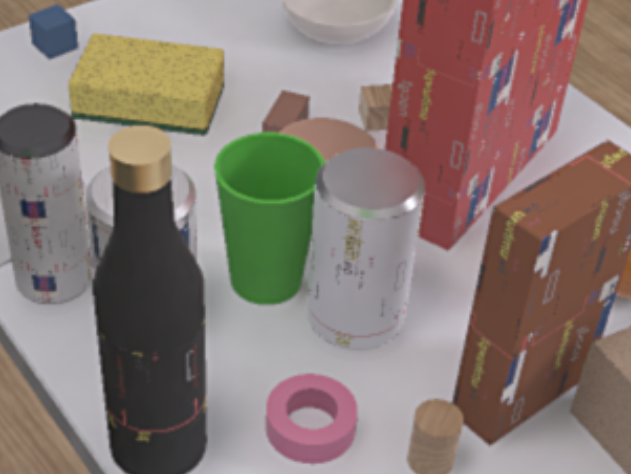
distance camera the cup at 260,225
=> About 0.777 metres
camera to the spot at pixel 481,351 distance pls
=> About 0.722 metres
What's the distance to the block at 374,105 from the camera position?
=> About 0.970 metres
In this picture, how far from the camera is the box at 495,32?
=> About 0.774 metres
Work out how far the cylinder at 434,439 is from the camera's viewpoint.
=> About 0.711 metres
